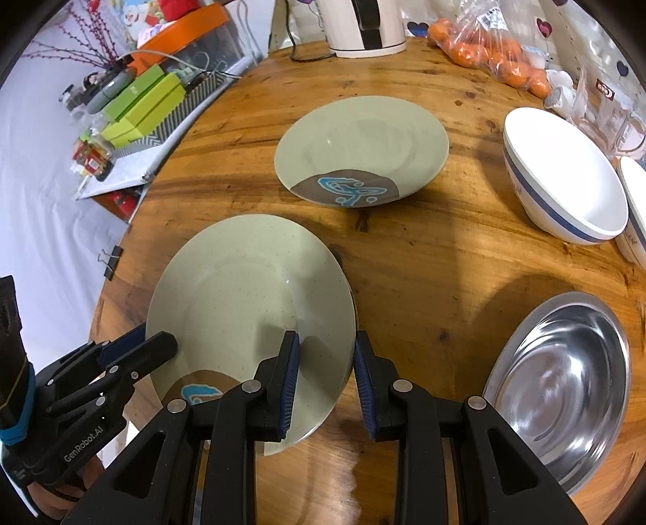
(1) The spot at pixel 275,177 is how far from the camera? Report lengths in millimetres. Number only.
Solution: 217
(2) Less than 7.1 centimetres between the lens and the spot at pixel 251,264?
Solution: No.
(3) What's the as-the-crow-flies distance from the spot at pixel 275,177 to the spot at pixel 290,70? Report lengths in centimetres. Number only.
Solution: 29.0
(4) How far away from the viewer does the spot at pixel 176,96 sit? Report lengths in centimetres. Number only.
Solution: 36.0
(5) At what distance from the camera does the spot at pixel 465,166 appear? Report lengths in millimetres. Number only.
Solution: 168
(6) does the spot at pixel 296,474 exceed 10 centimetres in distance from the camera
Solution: Yes.
